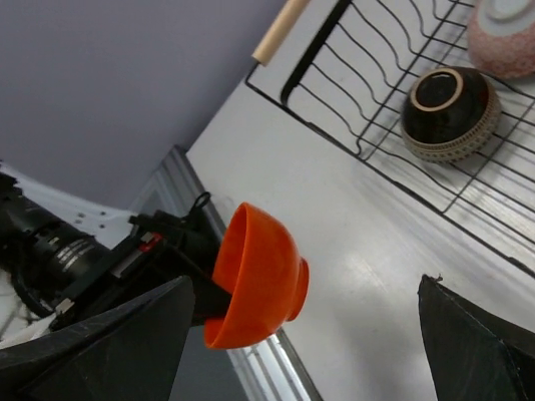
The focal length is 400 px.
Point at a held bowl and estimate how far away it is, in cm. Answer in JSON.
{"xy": [255, 275], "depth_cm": 26.2}
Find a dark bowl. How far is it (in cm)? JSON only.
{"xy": [448, 113], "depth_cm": 40.4}
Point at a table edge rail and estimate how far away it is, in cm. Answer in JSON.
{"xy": [291, 400], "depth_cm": 51.8}
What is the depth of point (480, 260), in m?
0.426
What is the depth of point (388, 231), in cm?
50.1
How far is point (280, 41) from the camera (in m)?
0.415
